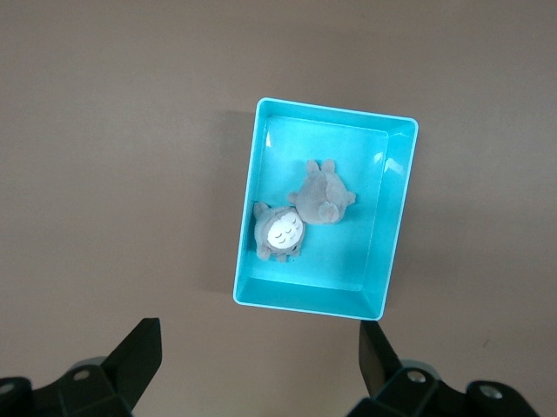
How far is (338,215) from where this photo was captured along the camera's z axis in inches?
20.30

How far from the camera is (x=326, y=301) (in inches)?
22.98

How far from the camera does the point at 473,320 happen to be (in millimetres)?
653

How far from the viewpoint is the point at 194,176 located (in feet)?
1.997

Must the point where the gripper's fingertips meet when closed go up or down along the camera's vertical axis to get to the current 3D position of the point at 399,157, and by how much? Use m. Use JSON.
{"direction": "up", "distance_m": 0.152}

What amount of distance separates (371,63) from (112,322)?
67.8 cm

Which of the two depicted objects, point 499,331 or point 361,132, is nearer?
point 361,132

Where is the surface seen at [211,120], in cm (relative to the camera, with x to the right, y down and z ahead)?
(-12.2, -16.3, 59.5)

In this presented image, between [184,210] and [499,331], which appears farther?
[499,331]

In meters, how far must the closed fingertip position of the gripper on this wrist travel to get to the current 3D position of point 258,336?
0.522

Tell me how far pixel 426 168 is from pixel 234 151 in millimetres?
348

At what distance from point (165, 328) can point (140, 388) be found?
571 mm

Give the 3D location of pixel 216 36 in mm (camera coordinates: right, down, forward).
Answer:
(-112, -301, 575)

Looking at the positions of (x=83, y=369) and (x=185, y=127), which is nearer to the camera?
(x=83, y=369)

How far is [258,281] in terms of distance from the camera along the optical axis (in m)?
0.626

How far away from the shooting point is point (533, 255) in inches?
25.04

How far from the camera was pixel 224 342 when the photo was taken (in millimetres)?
655

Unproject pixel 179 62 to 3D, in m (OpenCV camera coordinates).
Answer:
(-0.176, -0.259, 0.581)

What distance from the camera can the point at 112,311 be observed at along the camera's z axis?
643 mm

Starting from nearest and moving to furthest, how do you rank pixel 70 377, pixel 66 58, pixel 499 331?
pixel 70 377
pixel 66 58
pixel 499 331

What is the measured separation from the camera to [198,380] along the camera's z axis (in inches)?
26.21

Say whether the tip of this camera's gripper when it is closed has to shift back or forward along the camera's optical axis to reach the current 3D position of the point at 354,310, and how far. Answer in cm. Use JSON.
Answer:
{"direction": "forward", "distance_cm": 39.9}

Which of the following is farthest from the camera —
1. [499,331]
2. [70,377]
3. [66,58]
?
[499,331]

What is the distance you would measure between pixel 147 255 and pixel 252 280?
7.96 inches

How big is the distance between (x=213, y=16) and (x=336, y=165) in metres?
0.331

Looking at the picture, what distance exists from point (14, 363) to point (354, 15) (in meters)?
0.911

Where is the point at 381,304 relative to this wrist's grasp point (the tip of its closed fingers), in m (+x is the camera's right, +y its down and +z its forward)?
(0.172, 0.087, 0.379)
